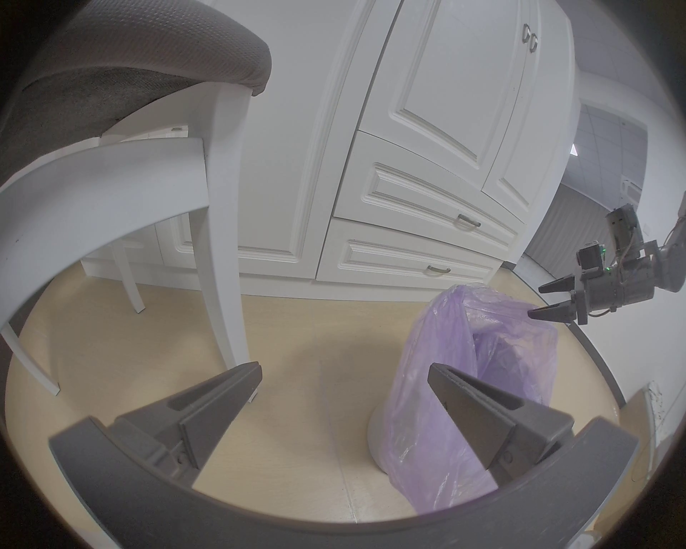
Input: Can you tell if the spot at [188, 199] is more than 5.5 cm away from the camera? (yes/no)
Output: yes
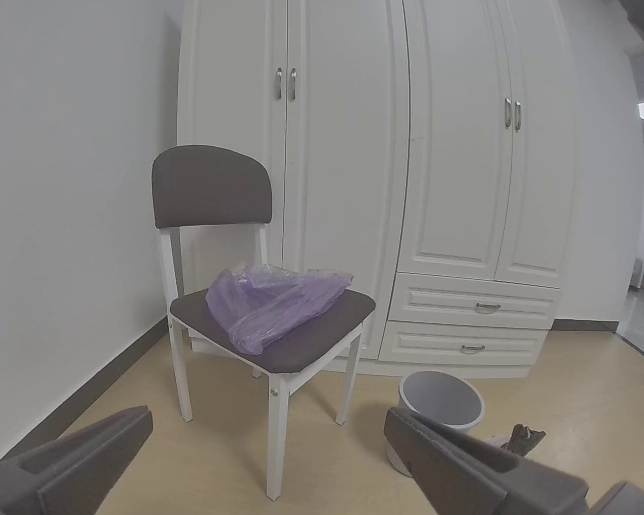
Input: Can you tell if the spot at [54, 394] is more than 30 cm away from the camera? (yes/no)
Output: yes
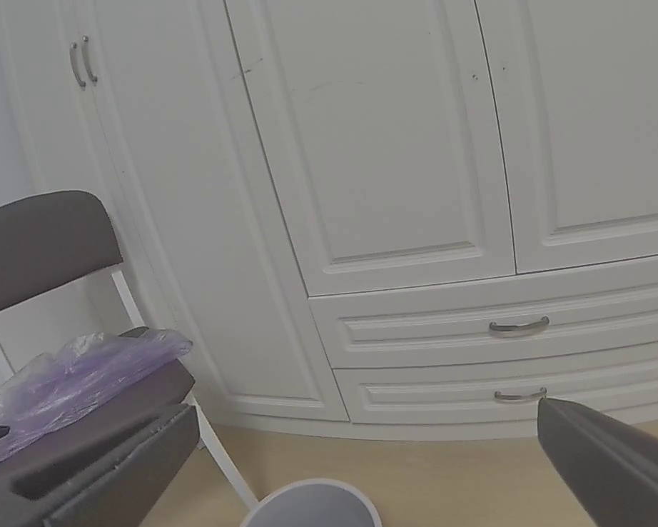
Input: Can you tell if the spot at [507, 76] is more than 84 cm away from the camera? (yes/no)
Output: no
